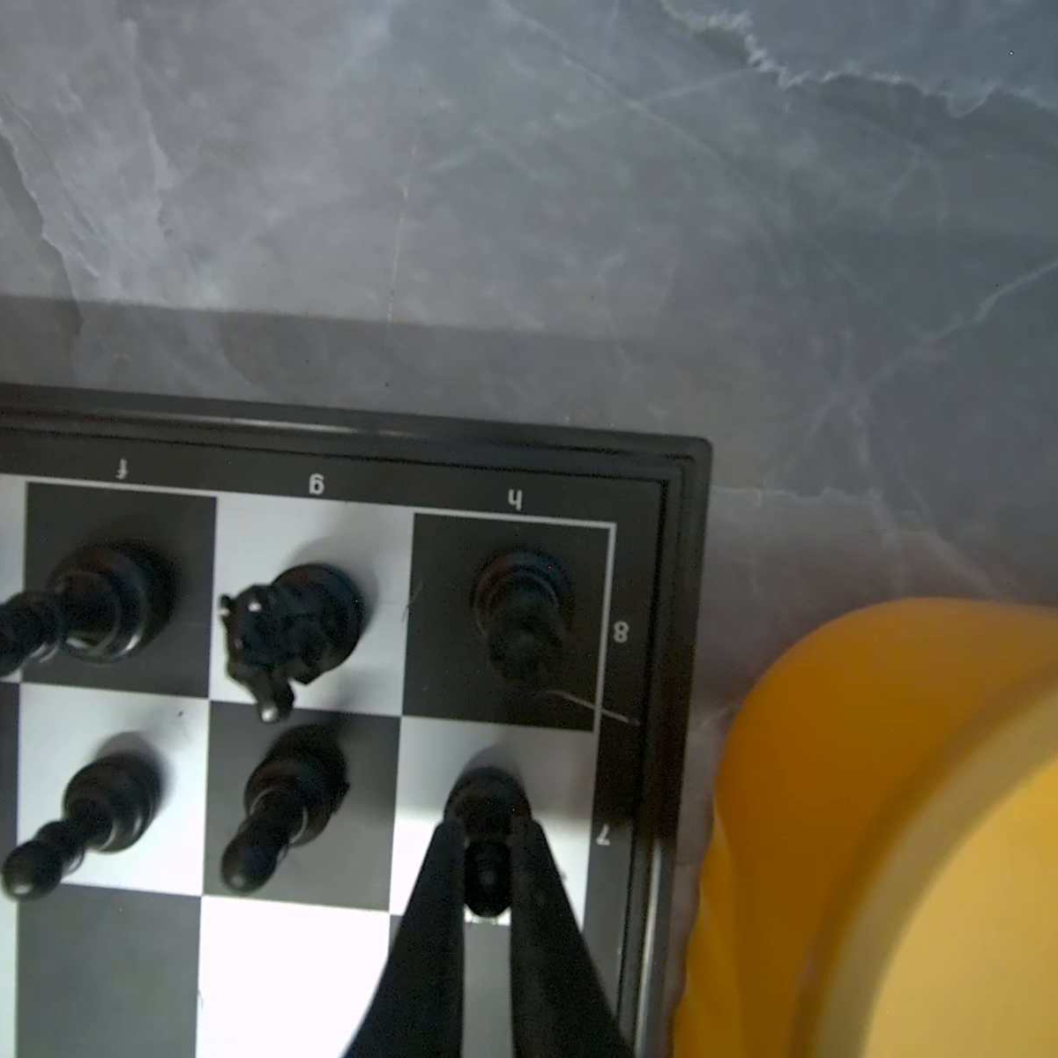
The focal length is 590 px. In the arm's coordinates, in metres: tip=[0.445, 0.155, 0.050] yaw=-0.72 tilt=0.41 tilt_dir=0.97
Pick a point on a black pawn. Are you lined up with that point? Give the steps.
Black pawn: at (109, 806)
Where the gripper would land: (482, 810)
Gap right in the image: about -0.065 m
Gap up in the image: about 0.001 m
Image right, in the arm's axes = (cos(yaw), sin(yaw)) = (cos(-0.72), sin(-0.72)) = (0.752, -0.659)
Image up, in the arm's axes = (-sin(yaw), cos(yaw)) = (0.659, 0.752)
Move = gap right * image right + gap up * image up = -0.065 * (0.752, -0.659) + 0.001 * (0.659, 0.752) = (-0.048, 0.044) m
New position = tip + move = (0.445, 0.155) + (-0.048, 0.044) = (0.397, 0.199) m
Distance to move = sqrt((-0.048)^2 + 0.044^2) = 0.065 m
Lined up (within 0.02 m)? 0.065 >= 0.02, so no
